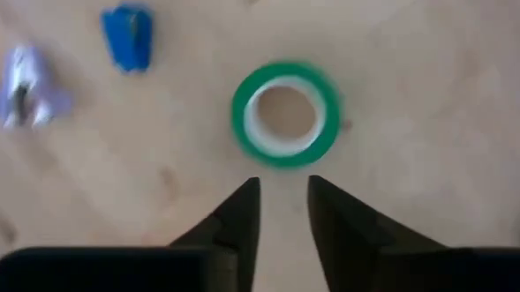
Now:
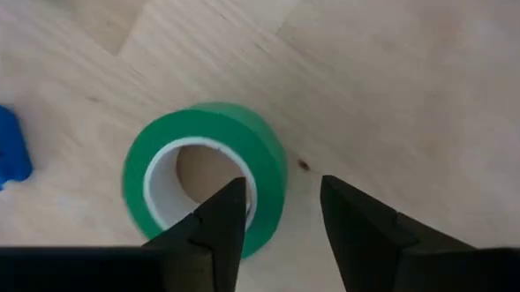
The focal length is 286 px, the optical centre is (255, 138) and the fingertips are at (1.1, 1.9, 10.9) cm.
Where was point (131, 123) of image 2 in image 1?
[242, 54]
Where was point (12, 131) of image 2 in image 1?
[146, 29]
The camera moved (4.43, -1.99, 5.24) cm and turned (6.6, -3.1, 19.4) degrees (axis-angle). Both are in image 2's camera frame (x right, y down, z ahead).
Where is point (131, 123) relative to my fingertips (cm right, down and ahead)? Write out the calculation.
In image 1: (242, 54)
Lens distortion: small
With the camera's turn undone = (242, 54) rotated by (-6.6, 3.1, -19.4) degrees = (236, 95)
Shift in x = 236 - 131 = 105 px
Pixels from centre = 236 - 255 = -19 px
Depth = (focal length * move right - pixels from centre * move ahead) / shift = (286 * 4.43 - (-19) * 5.24) / 105 = (1266.98 - (-99.56)) / 105 = 1366.54 / 105 = 13.0 cm
Right of the camera = (x - centre x) * depth / focal length = (131 - 255) * 13.0 / 286 = -5.6 cm
Down from the camera = (y - centre y) * depth / focal length = (123 - 138) * 13.0 / 286 = -0.7 cm
Offset = (right, down, depth) - fingertips = (-5.6, -0.7, 13.0) - (1.1, 1.9, 10.9) = (-6.7, -2.6, 2.1) cm
Would the fingertips close on that exact spot? no
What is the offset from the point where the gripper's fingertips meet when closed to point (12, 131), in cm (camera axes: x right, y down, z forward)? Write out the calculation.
In image 1: (146, 29)
Lens distortion: small
With the camera's turn undone = (146, 29) rotated by (-6.6, 3.1, -19.4) degrees = (143, 104)
Shift in x = 143 - 12 = 131 px
Pixels from centre = 143 - 255 = -112 px
Depth = (focal length * move right - pixels from centre * move ahead) / shift = (286 * 4.43 - (-112) * 5.24) / 131 = (1266.98 - (-586.88)) / 131 = 1853.86 / 131 = 14.2 cm
Right of the camera = (x - centre x) * depth / focal length = (12 - 255) * 14.2 / 286 = -12.1 cm
Down from the camera = (y - centre y) * depth / focal length = (131 - 138) * 14.2 / 286 = -0.3 cm
Offset = (right, down, depth) - fingertips = (-12.1, -0.3, 14.2) - (1.1, 1.9, 10.9) = (-13.2, -2.2, 3.3) cm
Would the fingertips close on that exact spot? no
